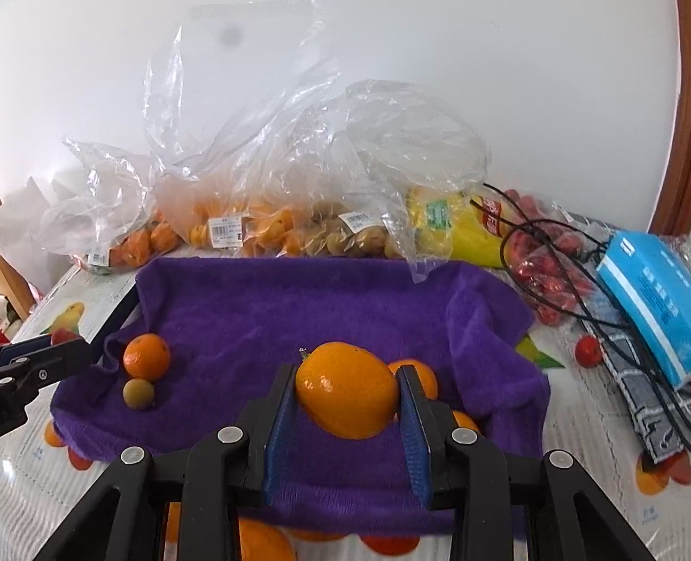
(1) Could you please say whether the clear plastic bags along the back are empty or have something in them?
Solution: They have fruit in them.
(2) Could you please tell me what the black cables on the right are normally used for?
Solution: Cables like these are normally used to carry electrical power or signals.
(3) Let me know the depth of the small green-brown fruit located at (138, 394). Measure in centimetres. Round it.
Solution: 20
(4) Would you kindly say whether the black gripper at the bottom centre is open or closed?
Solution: It is closed around an orange fruit, with its fingers held apart by the fruit.
